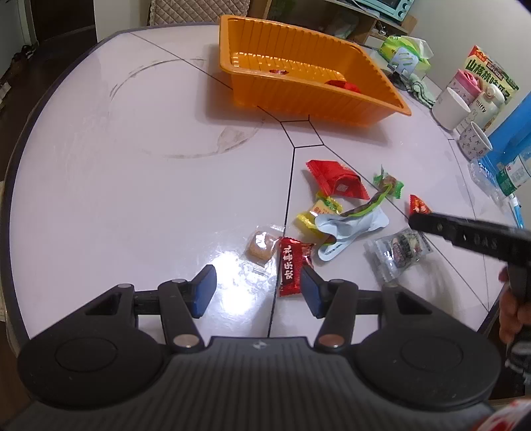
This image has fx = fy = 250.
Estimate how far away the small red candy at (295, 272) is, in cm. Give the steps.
Real size ≈ 4.8 cm
Edge pixels: (295, 293), (296, 239)
Size in the image = √((296 - 295)² + (293 - 239)²) = 54 px
Distance = focal length · real size / size in the image = 250 · 4.8 / 54 = 22.2 cm
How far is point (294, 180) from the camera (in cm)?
26.5
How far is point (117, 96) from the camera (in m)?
0.266
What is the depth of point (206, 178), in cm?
23.9
